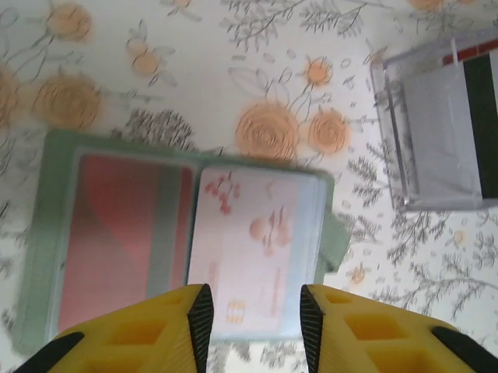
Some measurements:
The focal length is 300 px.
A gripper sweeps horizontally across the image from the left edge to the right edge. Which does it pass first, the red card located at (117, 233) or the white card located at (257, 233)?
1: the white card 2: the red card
2
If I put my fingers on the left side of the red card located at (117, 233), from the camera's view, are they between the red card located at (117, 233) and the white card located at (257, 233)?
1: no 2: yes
1
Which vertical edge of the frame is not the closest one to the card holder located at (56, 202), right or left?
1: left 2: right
2
